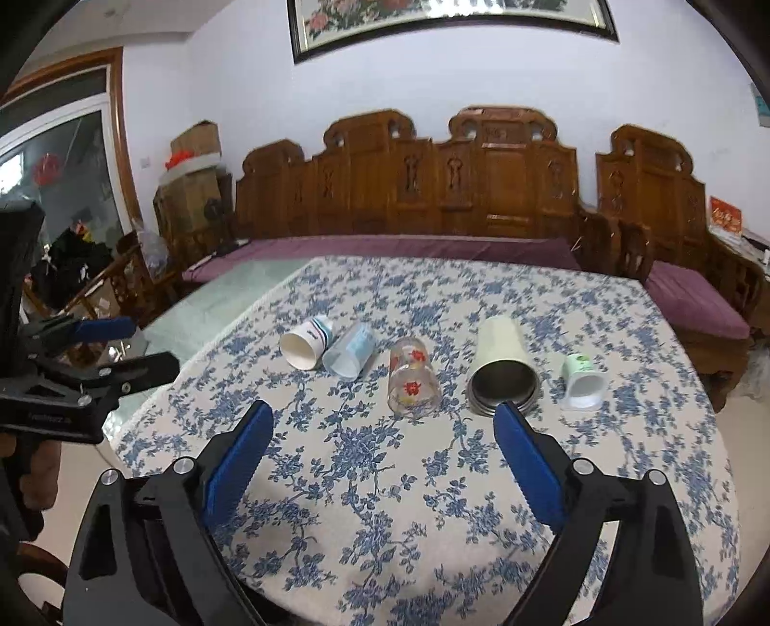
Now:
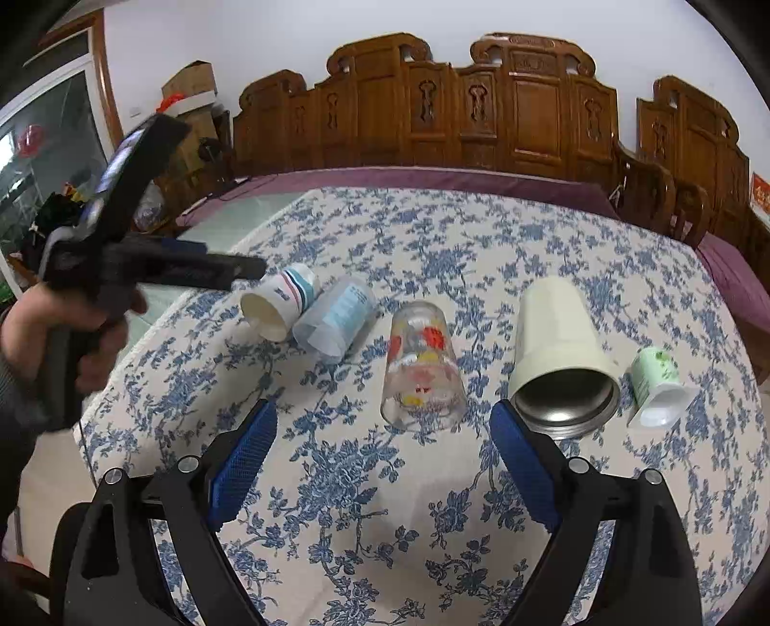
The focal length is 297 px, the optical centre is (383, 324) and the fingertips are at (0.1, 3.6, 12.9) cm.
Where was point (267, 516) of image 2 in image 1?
[310, 477]
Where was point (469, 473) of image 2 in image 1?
[447, 439]
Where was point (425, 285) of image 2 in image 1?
[412, 330]
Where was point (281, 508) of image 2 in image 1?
[319, 471]
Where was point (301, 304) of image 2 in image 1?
[325, 343]
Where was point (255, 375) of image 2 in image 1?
[291, 392]
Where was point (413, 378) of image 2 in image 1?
[406, 387]
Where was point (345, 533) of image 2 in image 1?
[366, 482]
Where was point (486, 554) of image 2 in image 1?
[464, 488]
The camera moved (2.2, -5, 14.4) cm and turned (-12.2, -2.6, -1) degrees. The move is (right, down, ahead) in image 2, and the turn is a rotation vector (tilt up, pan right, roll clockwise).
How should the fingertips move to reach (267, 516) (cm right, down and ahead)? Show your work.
Match in image 1: (310, 477)
Lens distortion: too large to triangulate
Estimated depth ≈ 19.4 cm
Right of the camera ≈ -9.6 cm
Down from the camera ≈ 15.9 cm
Offset = (right, down, depth) - fingertips = (-9.6, 15.9, 19.4) - (0.1, 3.6, 12.9) = (-9.7, 12.3, 6.5) cm
Between the fingers? no
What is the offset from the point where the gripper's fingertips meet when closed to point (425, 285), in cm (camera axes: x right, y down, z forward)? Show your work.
Match in image 1: (412, 330)
Lens distortion: small
Without the rotation = (412, 330) rotated by (12.2, 2.6, 1) degrees = (427, 267)
Parallax in y = 267 - 285 = -18 px
Pixels from centre = 267 - 324 = -57 px
Depth = (focal length * move down - pixels from centre * move ahead) / parallax = (297 * (-5) - (-57) * 14.4) / (-18) = (-1485 - (-820.8)) / (-18) = -664.2 / (-18) = 36.9 cm
Right of the camera = (x - centre x) * depth / focal length = (425 - 383) * 36.9 / 297 = 5.2 cm
Down from the camera = (y - centre y) * depth / focal length = (285 - 324) * 36.9 / 297 = -4.8 cm
Offset = (right, down, depth) - fingertips = (5.2, -4.8, 36.9) - (0.1, 3.6, 12.9) = (5.1, -8.4, 24.0) cm
Between the fingers? no
